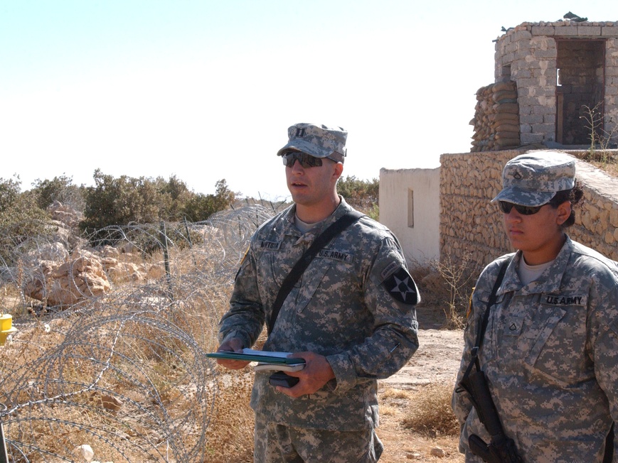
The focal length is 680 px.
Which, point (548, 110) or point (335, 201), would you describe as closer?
point (335, 201)

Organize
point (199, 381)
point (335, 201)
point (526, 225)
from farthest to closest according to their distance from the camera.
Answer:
1. point (199, 381)
2. point (335, 201)
3. point (526, 225)

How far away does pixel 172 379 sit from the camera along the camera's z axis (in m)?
5.40

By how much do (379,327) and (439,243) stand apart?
10428 mm

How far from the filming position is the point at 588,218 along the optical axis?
736cm

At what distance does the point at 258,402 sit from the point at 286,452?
0.19 metres

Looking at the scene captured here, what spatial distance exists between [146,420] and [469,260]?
282 inches

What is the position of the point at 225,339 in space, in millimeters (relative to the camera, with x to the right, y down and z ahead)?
(-285, 369, 2331)

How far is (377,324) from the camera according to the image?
2125 millimetres

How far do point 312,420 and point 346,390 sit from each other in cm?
15

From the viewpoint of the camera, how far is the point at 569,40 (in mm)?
11963

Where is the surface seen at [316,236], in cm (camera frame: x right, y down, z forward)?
(2, 2, 230)

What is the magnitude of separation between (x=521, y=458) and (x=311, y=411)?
0.65m

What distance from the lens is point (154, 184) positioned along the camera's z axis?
2085cm

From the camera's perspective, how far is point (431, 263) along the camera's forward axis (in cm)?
1214

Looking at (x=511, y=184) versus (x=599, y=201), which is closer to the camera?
(x=511, y=184)

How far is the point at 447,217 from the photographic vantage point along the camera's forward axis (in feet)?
39.4

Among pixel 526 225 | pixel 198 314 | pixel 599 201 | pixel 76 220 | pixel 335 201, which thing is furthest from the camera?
pixel 76 220

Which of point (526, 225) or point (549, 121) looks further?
point (549, 121)

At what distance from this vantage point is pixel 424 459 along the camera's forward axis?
13.8 ft

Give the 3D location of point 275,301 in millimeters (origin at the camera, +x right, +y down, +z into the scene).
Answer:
(-114, 240, 2329)

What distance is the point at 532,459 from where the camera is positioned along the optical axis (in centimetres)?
185

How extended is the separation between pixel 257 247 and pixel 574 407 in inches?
45.7
